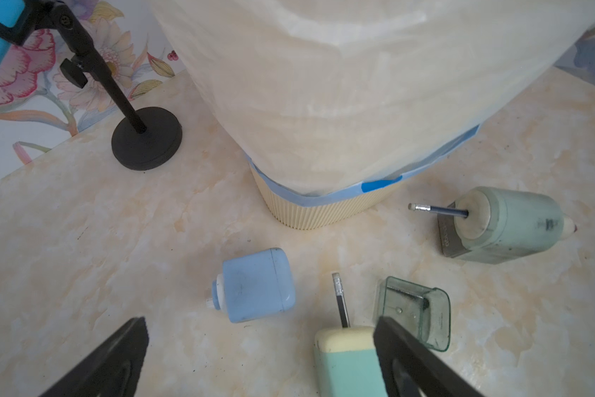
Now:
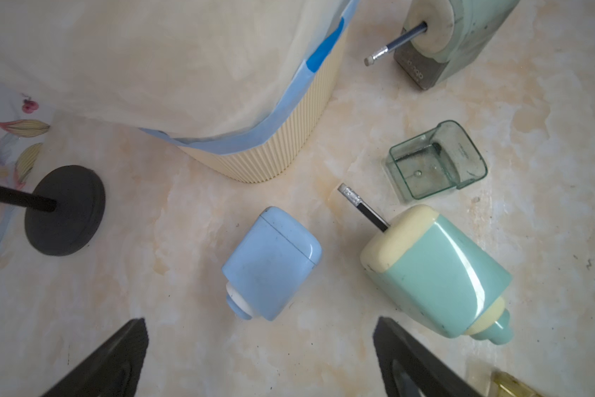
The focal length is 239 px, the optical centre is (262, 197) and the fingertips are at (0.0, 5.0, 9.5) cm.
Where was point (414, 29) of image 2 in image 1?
[458, 211]
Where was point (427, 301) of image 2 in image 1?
[338, 394]
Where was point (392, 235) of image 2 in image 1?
[346, 333]
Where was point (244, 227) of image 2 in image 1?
[252, 245]
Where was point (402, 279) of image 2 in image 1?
[332, 367]
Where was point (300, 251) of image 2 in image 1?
[280, 293]
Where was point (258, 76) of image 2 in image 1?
[325, 176]
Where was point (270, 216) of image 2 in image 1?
[276, 255]
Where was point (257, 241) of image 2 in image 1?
[257, 263]
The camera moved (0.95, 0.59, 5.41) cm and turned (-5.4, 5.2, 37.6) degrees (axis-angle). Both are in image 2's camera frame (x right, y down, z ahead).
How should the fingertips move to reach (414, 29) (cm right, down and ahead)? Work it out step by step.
Same point in image 1: (458, 211)
Lens distortion: small, but non-square pixels can throw off triangulation
Depth ≈ 20.1 cm
Right of the camera ≈ 12.9 cm
Down from the camera ≈ -13.2 cm
Offset = (right, down, depth) − fingertips = (12.9, -13.2, 20.1) − (0.0, 5.0, 9.5) = (12.9, -18.2, 10.6) cm
Between the fingers? no
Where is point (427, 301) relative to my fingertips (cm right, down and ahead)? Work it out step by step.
Same point in image 1: (338, 394)
Lens distortion: small, but non-square pixels can throw off triangulation
Depth ≈ 14.2 cm
Right of the camera ≈ 9.8 cm
Down from the camera ≈ 5.8 cm
Offset = (right, down, depth) − fingertips = (9.8, 5.8, 14.2) − (0.0, 5.0, 9.5) = (9.8, 0.8, 4.7) cm
Between the fingers? no
